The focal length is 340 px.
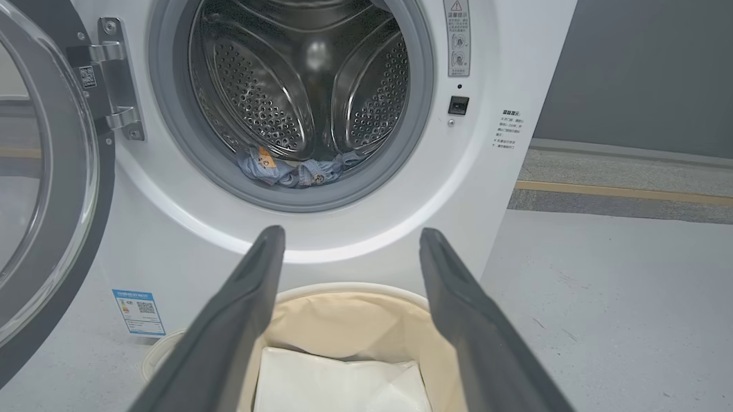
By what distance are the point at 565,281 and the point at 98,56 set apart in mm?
1153

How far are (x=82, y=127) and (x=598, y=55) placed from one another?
70.51 inches

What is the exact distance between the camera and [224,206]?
1.712 feet

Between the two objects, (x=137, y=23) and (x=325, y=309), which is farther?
(x=325, y=309)

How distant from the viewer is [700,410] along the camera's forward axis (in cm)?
63.3

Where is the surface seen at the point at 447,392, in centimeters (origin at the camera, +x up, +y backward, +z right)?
(-25.7, -44.8, 11.2)

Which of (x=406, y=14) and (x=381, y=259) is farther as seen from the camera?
(x=381, y=259)

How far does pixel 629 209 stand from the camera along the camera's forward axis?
1.35m

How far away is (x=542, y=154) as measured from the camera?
1.59 meters

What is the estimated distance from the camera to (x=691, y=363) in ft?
2.42

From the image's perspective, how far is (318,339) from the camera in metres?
0.56

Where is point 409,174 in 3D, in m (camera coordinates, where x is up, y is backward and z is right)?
(0.045, -0.500, 0.064)

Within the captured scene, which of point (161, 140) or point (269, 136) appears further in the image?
point (269, 136)

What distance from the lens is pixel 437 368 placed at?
504mm

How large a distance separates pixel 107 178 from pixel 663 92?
2.07 m

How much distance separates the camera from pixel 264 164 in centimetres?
54.7

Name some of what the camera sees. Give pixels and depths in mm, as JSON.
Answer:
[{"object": "open door", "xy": [4, 187], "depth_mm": 295}]

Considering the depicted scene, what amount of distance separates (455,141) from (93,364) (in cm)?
77.1
